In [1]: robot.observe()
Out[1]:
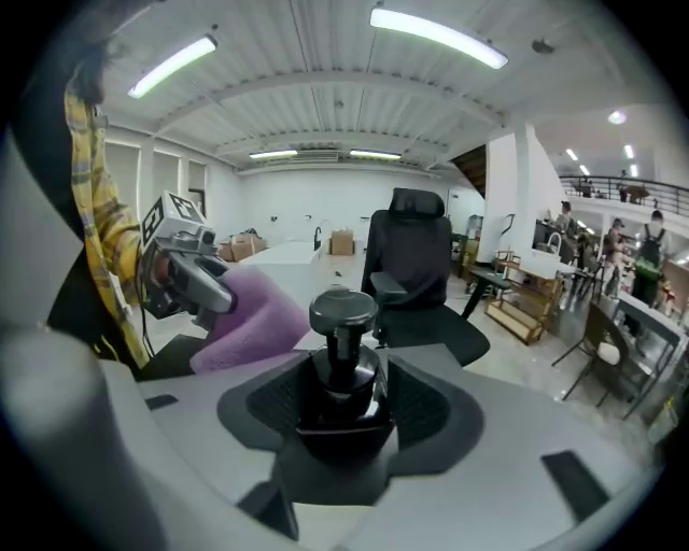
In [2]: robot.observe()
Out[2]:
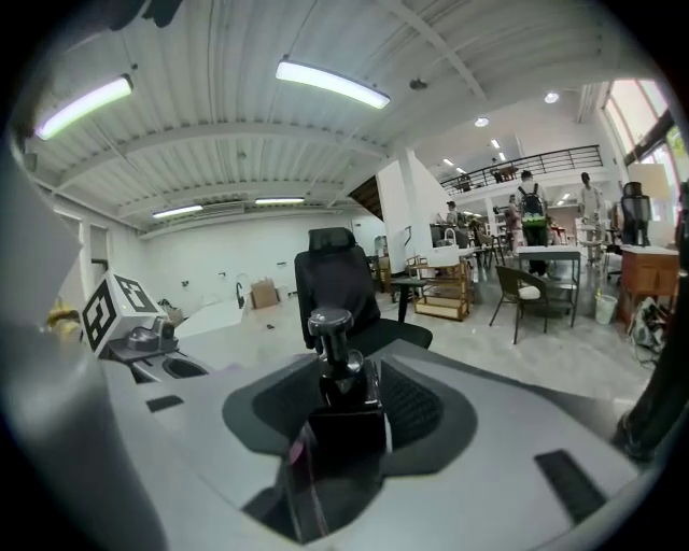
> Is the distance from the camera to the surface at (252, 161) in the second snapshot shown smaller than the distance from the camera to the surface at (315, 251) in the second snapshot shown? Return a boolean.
false
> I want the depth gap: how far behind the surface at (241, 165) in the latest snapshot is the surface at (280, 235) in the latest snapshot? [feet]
The gap is 8.2ft.
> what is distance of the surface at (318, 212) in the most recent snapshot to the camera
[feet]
About 17.5ft from the camera.
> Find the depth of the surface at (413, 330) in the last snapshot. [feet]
The depth is 3.0ft.
